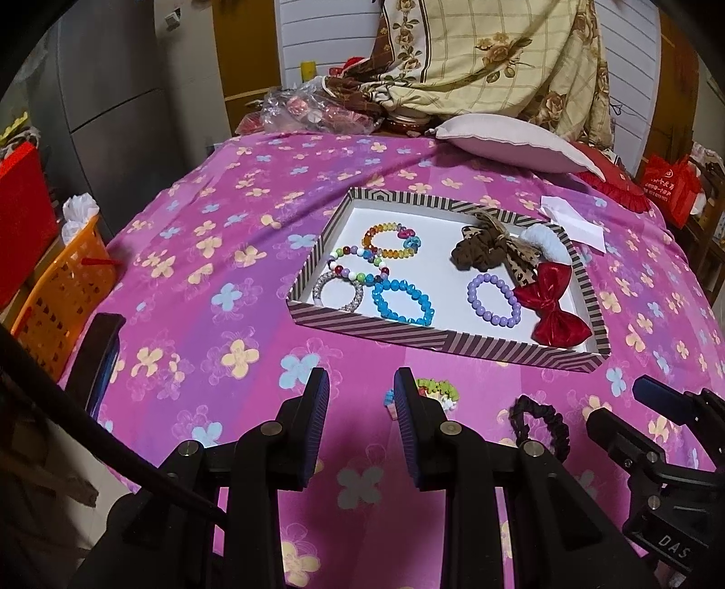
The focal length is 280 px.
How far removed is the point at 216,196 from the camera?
0.48 meters

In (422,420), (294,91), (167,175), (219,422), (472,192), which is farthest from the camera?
(167,175)

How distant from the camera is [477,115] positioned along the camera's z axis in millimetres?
496

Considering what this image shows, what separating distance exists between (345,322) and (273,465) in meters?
0.19

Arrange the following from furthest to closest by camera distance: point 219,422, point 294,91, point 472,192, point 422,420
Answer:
point 294,91, point 472,192, point 219,422, point 422,420

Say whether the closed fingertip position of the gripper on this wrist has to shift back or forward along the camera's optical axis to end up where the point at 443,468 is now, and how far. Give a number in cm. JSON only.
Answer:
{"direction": "back", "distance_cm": 6.5}

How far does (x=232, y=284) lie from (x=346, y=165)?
37.0cm

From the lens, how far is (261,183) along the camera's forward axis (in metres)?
0.50

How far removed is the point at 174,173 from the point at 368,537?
155.6cm

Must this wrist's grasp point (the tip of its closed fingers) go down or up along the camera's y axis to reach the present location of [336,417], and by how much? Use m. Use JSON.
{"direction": "down", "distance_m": 0.059}

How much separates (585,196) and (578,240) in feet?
0.75

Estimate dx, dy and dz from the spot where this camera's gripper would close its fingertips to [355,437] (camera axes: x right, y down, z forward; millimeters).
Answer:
(-6, 71, 73)

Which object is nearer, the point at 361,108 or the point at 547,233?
the point at 547,233

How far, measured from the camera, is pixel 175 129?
110.7 cm

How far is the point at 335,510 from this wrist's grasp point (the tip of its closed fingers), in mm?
125

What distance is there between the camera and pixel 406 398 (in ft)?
0.32

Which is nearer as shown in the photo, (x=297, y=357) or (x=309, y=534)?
(x=309, y=534)

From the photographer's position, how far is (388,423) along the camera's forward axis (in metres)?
0.21

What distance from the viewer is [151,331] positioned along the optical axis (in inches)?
10.55

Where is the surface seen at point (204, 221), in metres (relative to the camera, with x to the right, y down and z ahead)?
(-0.281, -0.146, 0.420)

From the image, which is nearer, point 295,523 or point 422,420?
point 422,420

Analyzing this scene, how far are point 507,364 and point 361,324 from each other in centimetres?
14.6

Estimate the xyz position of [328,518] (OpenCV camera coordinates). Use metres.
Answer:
(-0.026, 0.159, 0.161)

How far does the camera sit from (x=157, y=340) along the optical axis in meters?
0.26

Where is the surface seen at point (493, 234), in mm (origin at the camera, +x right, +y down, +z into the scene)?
(169, -91, 327)

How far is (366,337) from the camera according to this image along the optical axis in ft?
0.86

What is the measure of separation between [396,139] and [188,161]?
138.1 cm
